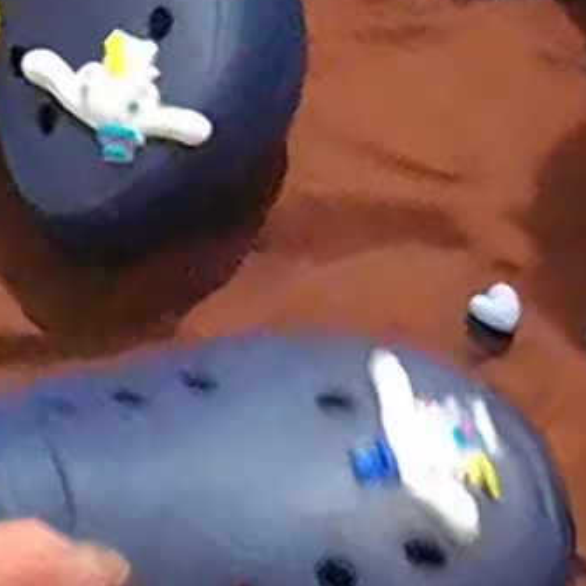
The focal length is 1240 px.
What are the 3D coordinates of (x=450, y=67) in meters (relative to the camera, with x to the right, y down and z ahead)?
(0.062, -0.088, 0.485)

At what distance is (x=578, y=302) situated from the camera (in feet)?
1.447

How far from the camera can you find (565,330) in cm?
43.7

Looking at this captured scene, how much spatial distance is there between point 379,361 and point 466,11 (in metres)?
0.186

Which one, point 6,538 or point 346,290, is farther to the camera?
point 346,290

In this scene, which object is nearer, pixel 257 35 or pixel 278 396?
pixel 278 396

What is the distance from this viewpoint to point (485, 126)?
471mm

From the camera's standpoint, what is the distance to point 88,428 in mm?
359

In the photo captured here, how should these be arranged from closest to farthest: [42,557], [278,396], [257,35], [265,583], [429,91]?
1. [42,557]
2. [265,583]
3. [278,396]
4. [257,35]
5. [429,91]

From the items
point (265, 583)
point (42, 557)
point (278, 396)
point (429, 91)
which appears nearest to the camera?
point (42, 557)

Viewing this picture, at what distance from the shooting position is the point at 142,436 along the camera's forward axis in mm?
358

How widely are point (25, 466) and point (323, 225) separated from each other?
16.8 centimetres

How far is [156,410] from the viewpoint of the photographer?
0.368 metres

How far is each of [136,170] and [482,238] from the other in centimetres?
12.7

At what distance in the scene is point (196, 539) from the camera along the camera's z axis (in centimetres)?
33.7

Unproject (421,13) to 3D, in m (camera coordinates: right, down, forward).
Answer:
(0.051, -0.111, 0.498)

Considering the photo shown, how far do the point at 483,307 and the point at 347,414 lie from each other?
0.087 meters

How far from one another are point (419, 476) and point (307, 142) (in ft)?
0.558

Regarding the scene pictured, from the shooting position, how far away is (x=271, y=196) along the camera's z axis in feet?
1.532

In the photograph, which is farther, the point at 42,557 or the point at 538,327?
the point at 538,327

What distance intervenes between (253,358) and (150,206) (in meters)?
0.074

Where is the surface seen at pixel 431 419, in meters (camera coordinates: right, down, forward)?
(0.041, 0.037, 0.362)

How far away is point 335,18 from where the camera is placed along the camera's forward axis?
0.502m
